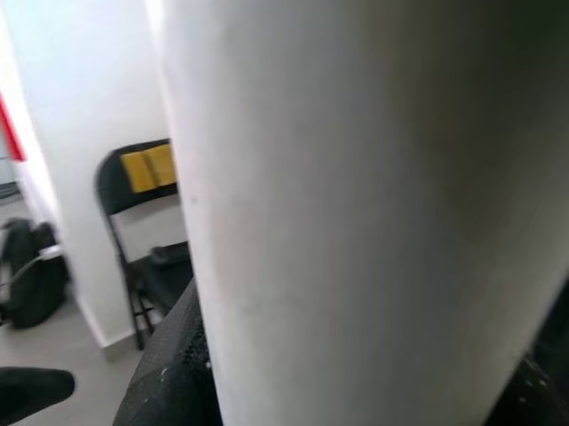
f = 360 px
i need the depth for pixel (263, 161)
No need to be exact. Don't use digits.
Two inches.
how far pixel (325, 82) from pixel (267, 382)
No need to be exact. Don't use digits.
Two inches.
Is pixel (177, 333) more than 6 inches from where the picture was taken? True or false?
False.
Give the depth of pixel (325, 82) relative to the camera. No need to be exact. Don't use digits.
Two inches.
Say whether pixel (194, 143) is located less than 3 inches from the camera that shot this. True or false?
True.
I want to know how far pixel (146, 360) is from the camera. No need to be exact. Don't use digits.
Three inches.
Check whether the distance from the camera to pixel (436, 272) exceeds 1.2 inches. True or false?
True.
